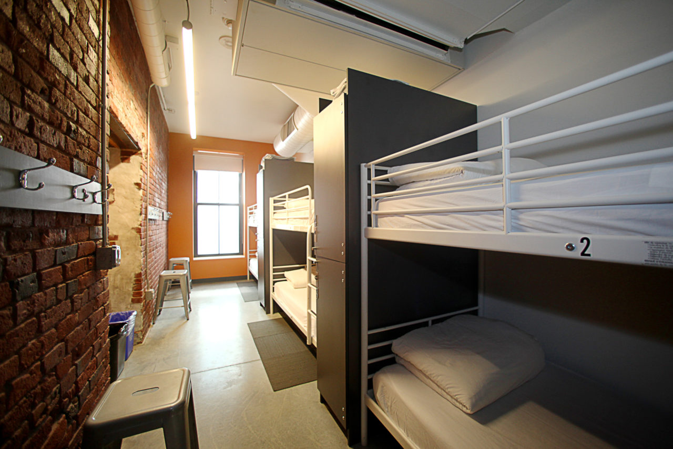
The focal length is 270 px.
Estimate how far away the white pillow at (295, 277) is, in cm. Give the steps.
Edge pixels: (284, 276), (307, 276)
Real size ~ 29.6 cm
Size in the image = 307 - 284 = 23 px
Distance from the camera = focal length * real size / size in the image = 270 * 29.6 / 23 = 347.5 cm
